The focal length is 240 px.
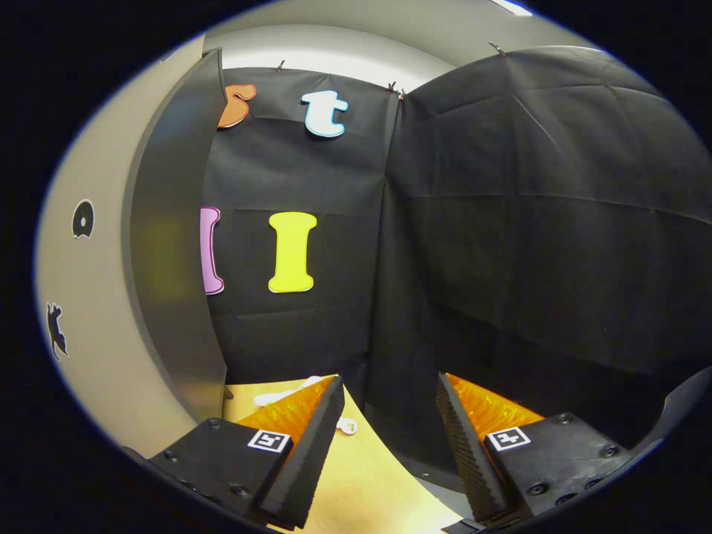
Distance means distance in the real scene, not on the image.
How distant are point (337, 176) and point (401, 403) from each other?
101.8 cm

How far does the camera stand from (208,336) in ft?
1.50

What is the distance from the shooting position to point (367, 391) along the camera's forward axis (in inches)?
39.52

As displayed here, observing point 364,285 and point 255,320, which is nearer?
point 255,320

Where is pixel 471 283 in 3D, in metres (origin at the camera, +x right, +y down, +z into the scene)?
(0.296, 0.048, 0.560)

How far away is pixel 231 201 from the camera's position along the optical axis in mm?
628

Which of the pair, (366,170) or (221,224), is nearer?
(221,224)

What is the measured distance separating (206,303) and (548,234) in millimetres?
796

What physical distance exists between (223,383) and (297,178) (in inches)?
28.15

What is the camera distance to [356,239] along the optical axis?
2.764 ft

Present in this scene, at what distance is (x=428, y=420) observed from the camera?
26.95 inches

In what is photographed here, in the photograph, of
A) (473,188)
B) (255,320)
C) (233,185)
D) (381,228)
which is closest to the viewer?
(473,188)

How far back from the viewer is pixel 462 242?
1.898 feet

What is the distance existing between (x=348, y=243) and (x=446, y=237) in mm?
349

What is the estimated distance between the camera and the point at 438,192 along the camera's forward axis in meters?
0.64

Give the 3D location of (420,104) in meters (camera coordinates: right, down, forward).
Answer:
(0.211, -0.693, 0.670)

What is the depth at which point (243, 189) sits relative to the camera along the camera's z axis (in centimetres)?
63.9
